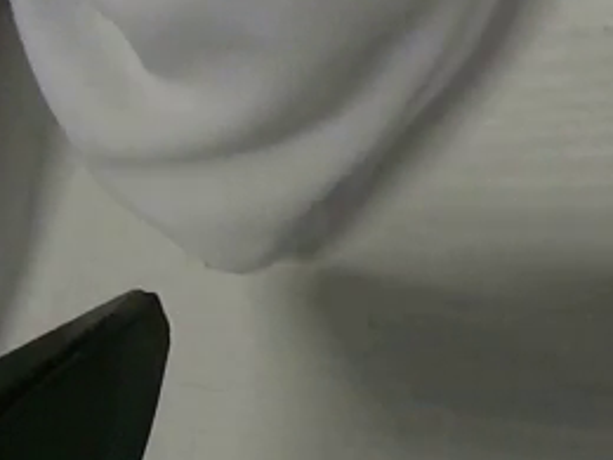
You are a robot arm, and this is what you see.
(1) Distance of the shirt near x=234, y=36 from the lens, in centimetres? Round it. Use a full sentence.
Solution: The shirt near x=234, y=36 is at a depth of 13 centimetres.
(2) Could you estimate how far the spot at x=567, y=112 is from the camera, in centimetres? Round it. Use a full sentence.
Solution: Seen from the camera, the spot at x=567, y=112 lies at a depth of 14 centimetres.
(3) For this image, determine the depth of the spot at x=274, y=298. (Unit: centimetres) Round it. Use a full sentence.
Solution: Measured from the camera, the spot at x=274, y=298 is 18 centimetres away.
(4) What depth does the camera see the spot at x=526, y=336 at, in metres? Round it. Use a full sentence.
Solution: The camera is separated from the spot at x=526, y=336 by 0.16 metres.
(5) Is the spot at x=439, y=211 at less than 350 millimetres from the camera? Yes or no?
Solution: yes
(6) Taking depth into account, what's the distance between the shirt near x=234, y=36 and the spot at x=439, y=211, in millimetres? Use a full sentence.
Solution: The 3D distance between the shirt near x=234, y=36 and the spot at x=439, y=211 comes to 49 millimetres.
